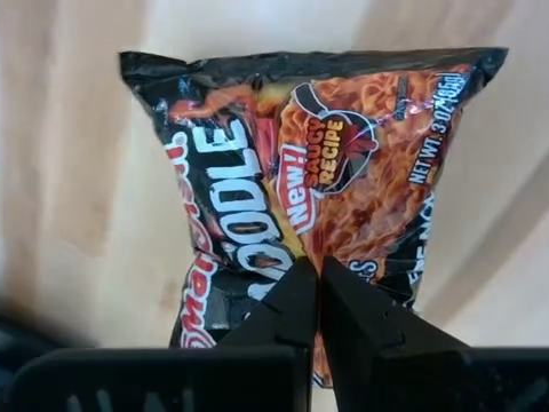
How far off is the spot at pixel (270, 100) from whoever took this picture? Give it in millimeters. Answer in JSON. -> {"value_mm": 106}
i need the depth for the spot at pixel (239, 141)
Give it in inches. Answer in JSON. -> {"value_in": 4.3}
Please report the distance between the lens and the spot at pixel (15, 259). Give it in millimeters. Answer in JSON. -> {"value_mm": 260}
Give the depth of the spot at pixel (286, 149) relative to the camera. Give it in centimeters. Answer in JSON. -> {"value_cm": 10.7}
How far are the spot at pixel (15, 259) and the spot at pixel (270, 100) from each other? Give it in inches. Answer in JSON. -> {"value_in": 9.7}
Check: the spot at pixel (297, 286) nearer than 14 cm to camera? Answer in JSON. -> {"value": true}
